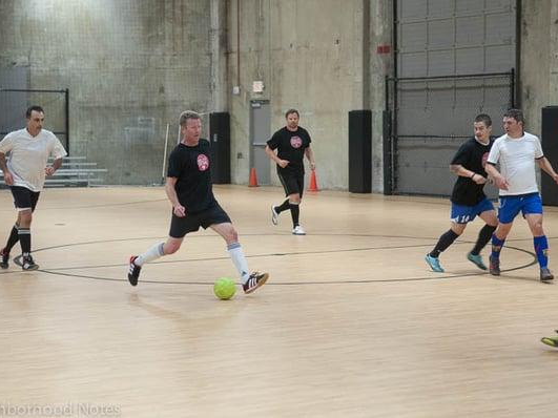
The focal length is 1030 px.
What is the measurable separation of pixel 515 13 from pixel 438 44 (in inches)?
115

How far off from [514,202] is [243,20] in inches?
894

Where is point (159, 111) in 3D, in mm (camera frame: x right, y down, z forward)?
(-4104, -3330, 35212)

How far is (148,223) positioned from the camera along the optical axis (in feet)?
68.2

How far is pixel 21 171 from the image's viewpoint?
529 inches

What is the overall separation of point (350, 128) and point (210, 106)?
706cm

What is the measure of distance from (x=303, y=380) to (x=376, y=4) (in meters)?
23.1

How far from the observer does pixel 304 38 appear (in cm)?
3175

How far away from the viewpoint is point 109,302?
36.2ft

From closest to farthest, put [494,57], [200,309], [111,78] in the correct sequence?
[200,309] < [494,57] < [111,78]

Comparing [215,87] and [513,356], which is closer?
[513,356]

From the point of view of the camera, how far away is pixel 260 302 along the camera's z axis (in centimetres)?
1098

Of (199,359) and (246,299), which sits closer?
(199,359)

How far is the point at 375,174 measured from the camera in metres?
29.8

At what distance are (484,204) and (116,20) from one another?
78.3 ft

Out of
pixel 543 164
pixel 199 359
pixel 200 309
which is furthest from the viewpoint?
pixel 543 164

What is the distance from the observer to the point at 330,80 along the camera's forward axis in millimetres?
30924

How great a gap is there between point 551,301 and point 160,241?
26.8 ft

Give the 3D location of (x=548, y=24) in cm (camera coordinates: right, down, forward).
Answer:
(637, -437, 2437)

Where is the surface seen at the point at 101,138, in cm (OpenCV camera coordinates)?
(-604, -241, 3493)

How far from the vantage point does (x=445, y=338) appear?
896cm

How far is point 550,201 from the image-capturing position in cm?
2451

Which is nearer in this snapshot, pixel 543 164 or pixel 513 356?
pixel 513 356
